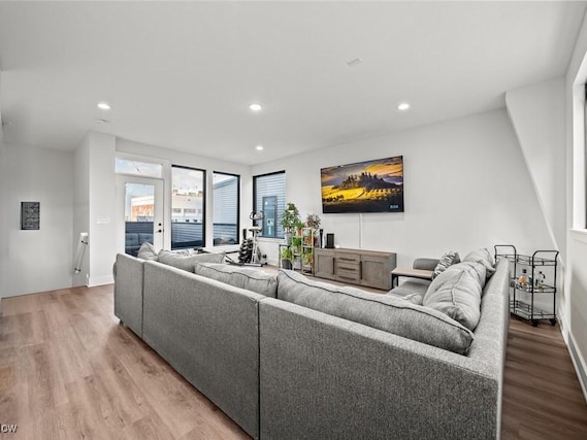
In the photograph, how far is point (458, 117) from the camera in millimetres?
4072

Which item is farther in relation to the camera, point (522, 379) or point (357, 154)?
point (357, 154)

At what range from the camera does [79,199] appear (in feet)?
16.8

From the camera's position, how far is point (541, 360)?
2.36m

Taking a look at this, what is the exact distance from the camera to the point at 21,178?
5.07 metres

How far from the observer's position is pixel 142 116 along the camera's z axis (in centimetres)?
396

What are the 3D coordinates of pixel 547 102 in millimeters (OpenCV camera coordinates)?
(2653, -1231, 2980)

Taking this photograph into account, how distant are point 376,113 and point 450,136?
1.22 metres

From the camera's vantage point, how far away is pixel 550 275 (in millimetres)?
3404

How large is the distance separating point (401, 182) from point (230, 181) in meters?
4.28

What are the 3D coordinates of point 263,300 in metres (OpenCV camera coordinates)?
(-0.15, 0.41, 1.42)

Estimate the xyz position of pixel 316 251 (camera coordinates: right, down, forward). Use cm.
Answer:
(44, 62, 549)

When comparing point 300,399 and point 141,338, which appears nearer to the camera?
point 300,399

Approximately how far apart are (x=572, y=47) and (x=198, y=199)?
6.10 metres

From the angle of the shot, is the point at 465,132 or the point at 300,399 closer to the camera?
the point at 300,399

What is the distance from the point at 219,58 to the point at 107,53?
3.12 ft

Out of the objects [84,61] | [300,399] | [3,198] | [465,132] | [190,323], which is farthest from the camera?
[3,198]

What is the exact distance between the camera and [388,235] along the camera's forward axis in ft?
15.9

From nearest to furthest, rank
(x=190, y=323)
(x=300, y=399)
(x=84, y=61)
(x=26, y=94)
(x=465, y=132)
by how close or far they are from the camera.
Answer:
(x=300, y=399), (x=190, y=323), (x=84, y=61), (x=26, y=94), (x=465, y=132)

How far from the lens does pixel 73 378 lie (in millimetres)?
2036

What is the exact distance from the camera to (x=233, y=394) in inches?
60.5

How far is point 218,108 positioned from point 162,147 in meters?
2.57

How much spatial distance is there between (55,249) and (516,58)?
24.8ft
